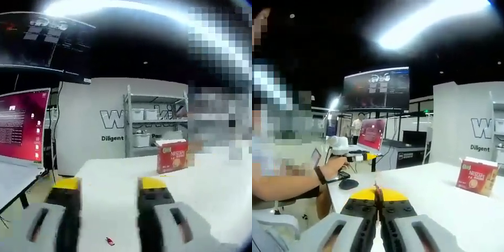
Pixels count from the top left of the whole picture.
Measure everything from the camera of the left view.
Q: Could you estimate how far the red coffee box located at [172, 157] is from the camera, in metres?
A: 0.588 m.
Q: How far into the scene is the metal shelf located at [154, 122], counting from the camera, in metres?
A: 2.334 m.
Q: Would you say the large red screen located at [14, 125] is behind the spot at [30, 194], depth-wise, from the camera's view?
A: No.
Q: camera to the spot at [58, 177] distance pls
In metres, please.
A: 2.163 m.
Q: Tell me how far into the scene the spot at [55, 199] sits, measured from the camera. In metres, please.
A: 0.058 m.
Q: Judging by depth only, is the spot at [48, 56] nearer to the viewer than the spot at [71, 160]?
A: Yes.
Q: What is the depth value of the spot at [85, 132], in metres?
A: 2.556 m.
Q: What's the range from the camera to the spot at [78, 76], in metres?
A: 0.352 m.
